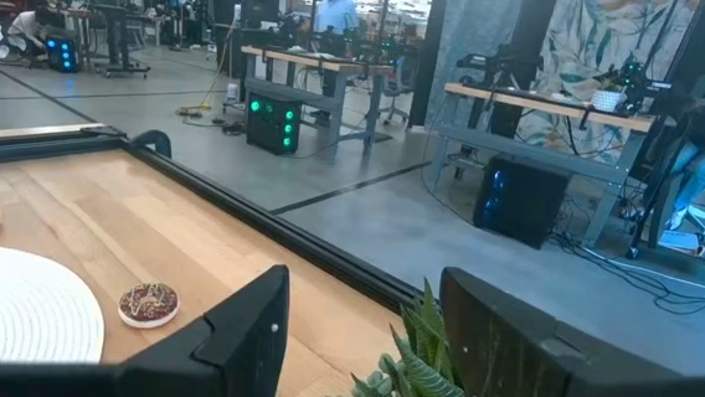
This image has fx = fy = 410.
Input: Is the mini brown donut at <149, 302> small enough across to fit a 100 mm opening?
Output: yes
Input: What's the distance from my viewpoint to the mini brown donut at <149, 302>? Use a full sentence.
Output: The mini brown donut at <149, 302> lies at roughly 347 mm from the camera.
